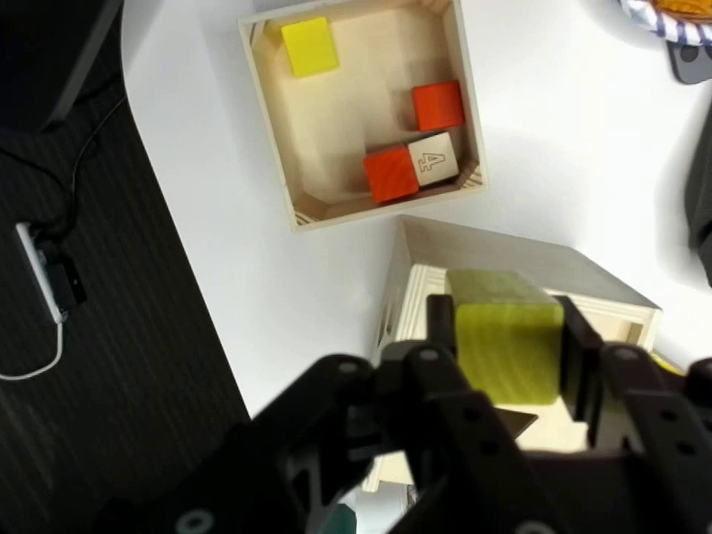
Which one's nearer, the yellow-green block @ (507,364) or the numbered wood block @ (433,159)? The yellow-green block.
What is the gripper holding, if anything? a yellow-green block
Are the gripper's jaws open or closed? The jaws are partly open, closed around something between them.
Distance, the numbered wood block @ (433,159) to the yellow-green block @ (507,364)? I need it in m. 0.247 m.
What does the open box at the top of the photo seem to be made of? It seems to be made of light-coloured wood.
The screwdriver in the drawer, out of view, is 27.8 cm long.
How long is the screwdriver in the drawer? 27.8 cm
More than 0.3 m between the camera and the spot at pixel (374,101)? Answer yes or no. Yes.
